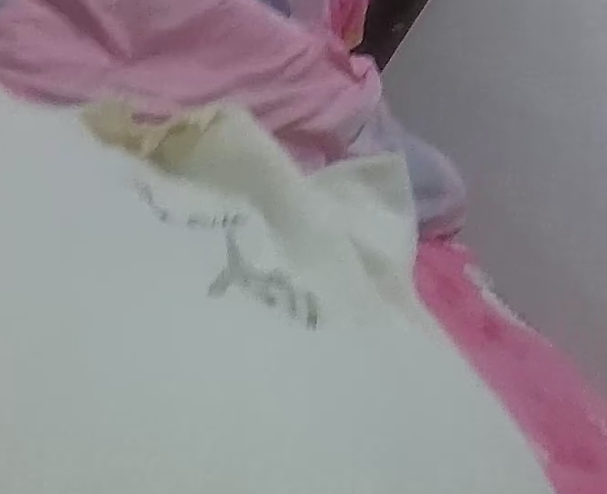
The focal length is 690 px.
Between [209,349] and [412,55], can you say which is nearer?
[209,349]

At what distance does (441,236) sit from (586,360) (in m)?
0.85

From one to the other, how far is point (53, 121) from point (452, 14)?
2068 millimetres

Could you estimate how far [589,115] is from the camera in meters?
1.89

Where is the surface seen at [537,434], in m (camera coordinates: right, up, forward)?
(0.215, -0.159, 0.571)

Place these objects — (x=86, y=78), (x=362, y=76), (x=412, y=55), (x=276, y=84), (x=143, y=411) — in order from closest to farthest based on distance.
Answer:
(x=143, y=411) < (x=86, y=78) < (x=276, y=84) < (x=362, y=76) < (x=412, y=55)

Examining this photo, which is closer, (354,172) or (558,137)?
(354,172)

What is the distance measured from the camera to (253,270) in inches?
19.22

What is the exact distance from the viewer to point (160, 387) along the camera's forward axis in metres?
0.29

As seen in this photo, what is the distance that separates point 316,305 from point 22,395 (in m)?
0.28

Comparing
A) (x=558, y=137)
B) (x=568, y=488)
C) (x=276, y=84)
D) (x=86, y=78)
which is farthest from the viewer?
(x=558, y=137)

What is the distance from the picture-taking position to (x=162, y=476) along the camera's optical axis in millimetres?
244

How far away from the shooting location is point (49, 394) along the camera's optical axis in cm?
24.6

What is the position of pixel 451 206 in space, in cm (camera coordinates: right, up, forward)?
(24.7, 7.3, 112.2)

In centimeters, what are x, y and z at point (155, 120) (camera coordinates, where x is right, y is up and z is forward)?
(-15.4, 13.9, 71.0)

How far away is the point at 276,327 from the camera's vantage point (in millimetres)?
424

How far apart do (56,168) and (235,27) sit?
429 millimetres

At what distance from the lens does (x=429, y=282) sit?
0.89m

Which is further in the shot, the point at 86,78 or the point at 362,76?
the point at 362,76

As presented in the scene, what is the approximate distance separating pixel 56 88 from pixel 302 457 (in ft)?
1.63

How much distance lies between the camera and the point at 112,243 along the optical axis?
0.40 meters

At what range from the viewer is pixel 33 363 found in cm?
25.6

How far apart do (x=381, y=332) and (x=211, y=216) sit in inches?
6.46
